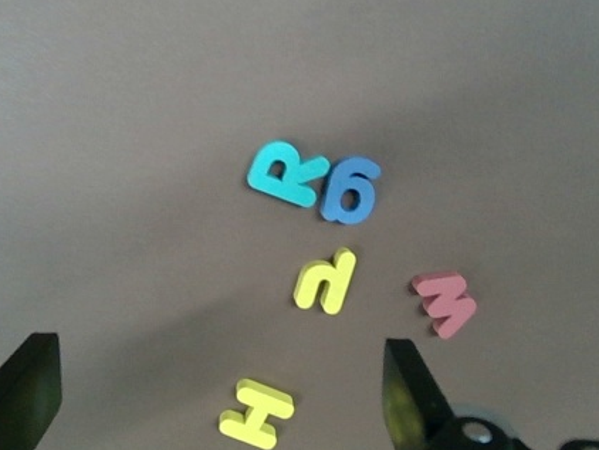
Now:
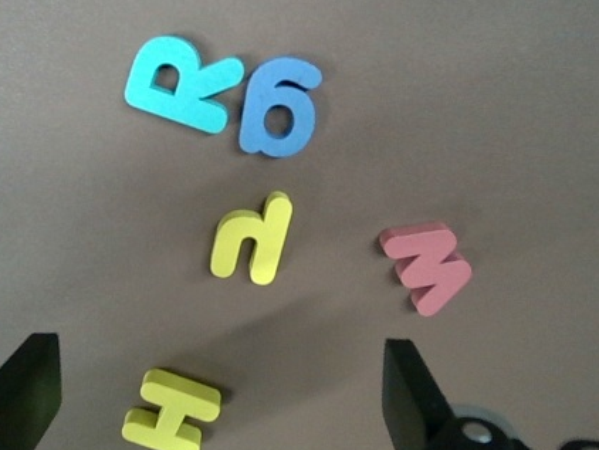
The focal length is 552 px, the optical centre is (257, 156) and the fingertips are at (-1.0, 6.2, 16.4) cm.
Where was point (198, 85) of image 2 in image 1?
[298, 174]
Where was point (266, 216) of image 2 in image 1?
[337, 265]
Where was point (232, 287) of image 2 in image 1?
[310, 316]
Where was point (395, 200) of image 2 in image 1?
[425, 256]
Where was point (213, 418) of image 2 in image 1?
[288, 416]
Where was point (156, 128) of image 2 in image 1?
[267, 202]
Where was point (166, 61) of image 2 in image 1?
[278, 158]
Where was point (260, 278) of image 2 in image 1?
[330, 310]
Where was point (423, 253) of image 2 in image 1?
[443, 292]
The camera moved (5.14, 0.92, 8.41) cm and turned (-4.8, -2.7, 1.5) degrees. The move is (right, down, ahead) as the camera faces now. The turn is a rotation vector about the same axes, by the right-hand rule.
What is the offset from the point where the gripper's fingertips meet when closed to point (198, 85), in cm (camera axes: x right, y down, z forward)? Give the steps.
Same point in image 1: (298, 174)
Lens distortion: small
Without the rotation = (298, 174) rotated by (4.8, 2.7, -1.5) degrees = (324, 126)
Shift in x = 324 - 198 = 126 px
Pixels from centre = 324 - 257 = 67 px
Depth = (focal length · move right - pixels from centre · move ahead) / shift = (552 · 5.14 - 67 · 8.41) / 126 = (2837.28 - 563.47) / 126 = 2273.81 / 126 = 18.0 cm
Right of the camera = (x - centre x) · depth / focal length = (198 - 257) · 18.0 / 552 = -1.9 cm
Down from the camera = (y - centre y) · depth / focal length = (85 - 156) · 18.0 / 552 = -2.3 cm
Offset = (right, down, depth) - fingertips = (-1.9, -2.3, 18.0) - (-1.0, 6.2, 16.4) = (-0.9, -8.5, 1.6) cm
Between the fingers? no
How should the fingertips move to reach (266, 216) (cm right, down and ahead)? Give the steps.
Same point in image 1: (337, 265)
Lens distortion: small
Without the rotation = (337, 265) rotated by (4.8, 2.7, -1.5) degrees = (365, 216)
Shift in x = 365 - 266 = 99 px
Pixels from centre = 365 - 257 = 108 px
Depth = (focal length · move right - pixels from centre · move ahead) / shift = (552 · 5.14 - 108 · 8.41) / 99 = (2837.28 - 908.28) / 99 = 1929 / 99 = 19.5 cm
Right of the camera = (x - centre x) · depth / focal length = (266 - 257) · 19.5 / 552 = 0.3 cm
Down from the camera = (y - centre y) · depth / focal length = (216 - 156) · 19.5 / 552 = 2.1 cm
Offset = (right, down, depth) - fingertips = (0.3, 2.1, 19.5) - (-1.0, 6.2, 16.4) = (1.3, -4.1, 3.1) cm
Between the fingers? no
